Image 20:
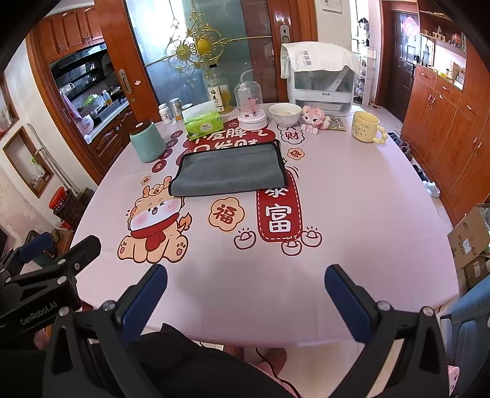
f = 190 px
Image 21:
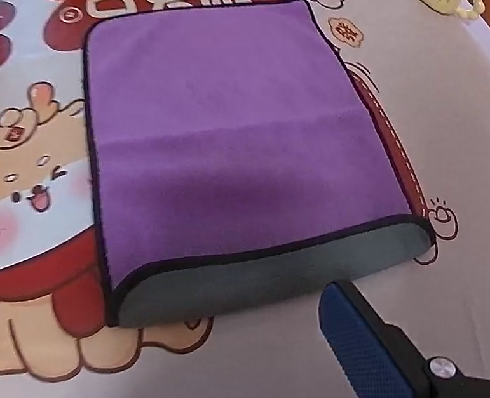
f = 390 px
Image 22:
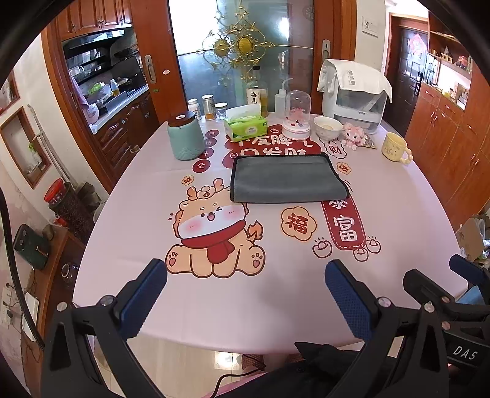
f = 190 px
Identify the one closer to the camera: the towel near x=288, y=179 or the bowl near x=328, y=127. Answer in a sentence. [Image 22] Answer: The nearer one is the towel.
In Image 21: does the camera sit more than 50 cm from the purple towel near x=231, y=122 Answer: Nope.
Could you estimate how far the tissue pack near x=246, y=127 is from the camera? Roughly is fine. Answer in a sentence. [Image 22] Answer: The tissue pack near x=246, y=127 sits about 60 cm away.
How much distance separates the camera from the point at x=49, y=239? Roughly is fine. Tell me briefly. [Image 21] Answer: 27 cm or so.
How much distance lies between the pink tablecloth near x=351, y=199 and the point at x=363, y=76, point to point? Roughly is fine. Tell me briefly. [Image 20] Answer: Around 310 cm, point to point.
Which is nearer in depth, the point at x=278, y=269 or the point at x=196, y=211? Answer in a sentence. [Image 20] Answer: The point at x=278, y=269 is closer.
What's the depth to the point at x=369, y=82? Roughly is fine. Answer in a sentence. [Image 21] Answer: It's roughly 44 cm from the lens.
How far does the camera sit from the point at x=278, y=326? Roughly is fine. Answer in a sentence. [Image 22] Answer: I'd say 28 cm.
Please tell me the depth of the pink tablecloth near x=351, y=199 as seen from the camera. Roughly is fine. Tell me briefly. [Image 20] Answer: Looks like 39 cm.
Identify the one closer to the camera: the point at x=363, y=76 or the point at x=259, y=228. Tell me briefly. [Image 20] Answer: The point at x=259, y=228.
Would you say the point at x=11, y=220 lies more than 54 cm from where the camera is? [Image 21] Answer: Nope.
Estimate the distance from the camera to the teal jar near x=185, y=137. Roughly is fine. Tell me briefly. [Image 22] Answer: Looks like 52 cm.
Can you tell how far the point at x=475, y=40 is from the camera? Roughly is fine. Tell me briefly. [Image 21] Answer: Around 58 cm.
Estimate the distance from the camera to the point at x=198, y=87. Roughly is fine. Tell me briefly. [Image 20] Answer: Maybe 74 cm.
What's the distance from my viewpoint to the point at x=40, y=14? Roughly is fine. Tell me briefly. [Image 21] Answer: Maybe 38 cm.
